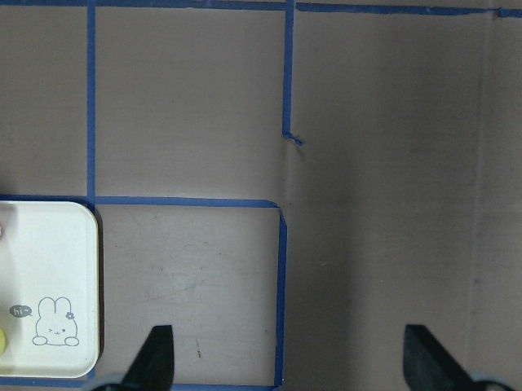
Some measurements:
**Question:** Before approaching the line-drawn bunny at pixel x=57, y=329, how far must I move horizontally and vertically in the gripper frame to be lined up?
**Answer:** left 276 mm and down 147 mm

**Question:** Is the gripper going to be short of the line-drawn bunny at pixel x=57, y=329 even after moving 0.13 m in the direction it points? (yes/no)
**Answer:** yes

